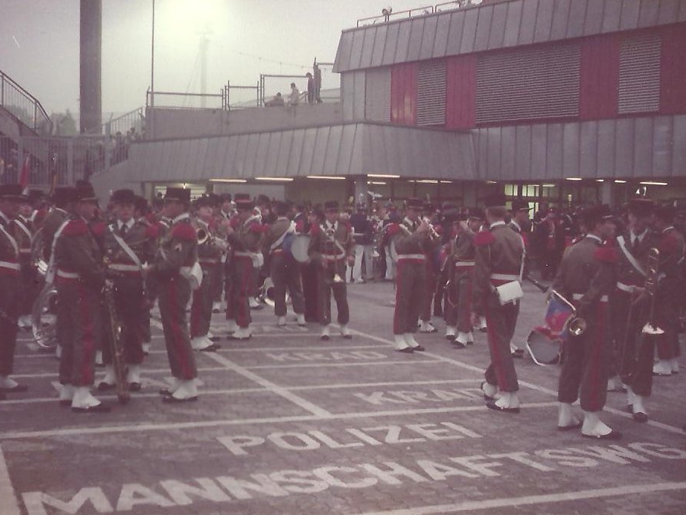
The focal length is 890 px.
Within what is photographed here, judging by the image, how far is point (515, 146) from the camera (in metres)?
32.5

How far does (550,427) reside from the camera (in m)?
8.95

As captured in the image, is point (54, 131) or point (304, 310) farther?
point (304, 310)

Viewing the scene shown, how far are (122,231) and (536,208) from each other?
23062mm

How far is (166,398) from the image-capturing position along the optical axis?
9.68 metres

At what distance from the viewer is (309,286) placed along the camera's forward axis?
56.7 ft

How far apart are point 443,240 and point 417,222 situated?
13.4 feet

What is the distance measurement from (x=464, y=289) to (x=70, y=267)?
699cm

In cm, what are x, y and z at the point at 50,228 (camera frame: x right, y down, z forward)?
(-349, -35, 1057)

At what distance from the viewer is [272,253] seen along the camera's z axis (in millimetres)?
16747

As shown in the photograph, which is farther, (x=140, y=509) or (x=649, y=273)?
(x=649, y=273)

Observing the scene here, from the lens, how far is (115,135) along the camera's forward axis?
16.0 metres

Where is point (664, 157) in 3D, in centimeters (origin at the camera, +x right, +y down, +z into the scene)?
(1045, -326, 2887)

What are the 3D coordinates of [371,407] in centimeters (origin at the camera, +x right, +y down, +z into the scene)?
(31, 162, 963)

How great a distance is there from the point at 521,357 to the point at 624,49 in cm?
1715

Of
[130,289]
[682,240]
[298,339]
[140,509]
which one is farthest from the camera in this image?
[298,339]

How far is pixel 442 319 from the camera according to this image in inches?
710

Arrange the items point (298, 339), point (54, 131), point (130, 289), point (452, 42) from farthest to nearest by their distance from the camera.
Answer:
point (452, 42), point (298, 339), point (130, 289), point (54, 131)

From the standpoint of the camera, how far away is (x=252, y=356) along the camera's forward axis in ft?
41.9

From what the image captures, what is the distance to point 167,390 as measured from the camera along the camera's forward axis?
9.89 meters

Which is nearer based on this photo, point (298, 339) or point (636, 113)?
point (298, 339)

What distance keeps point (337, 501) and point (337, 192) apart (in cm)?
2233

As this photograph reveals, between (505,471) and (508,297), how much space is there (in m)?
2.76
